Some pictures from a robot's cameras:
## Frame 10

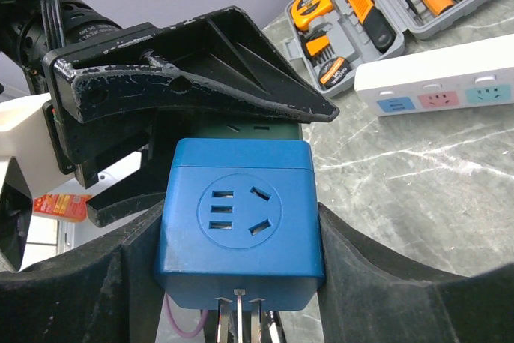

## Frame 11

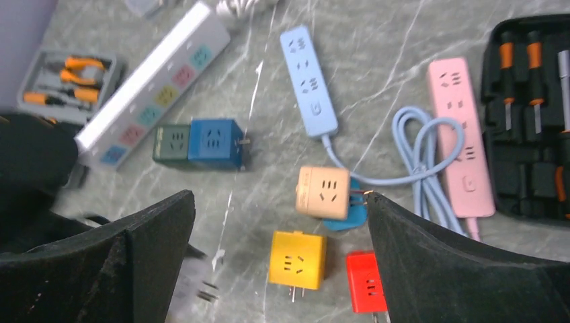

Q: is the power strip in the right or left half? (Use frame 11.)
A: Left
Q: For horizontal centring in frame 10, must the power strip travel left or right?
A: Left
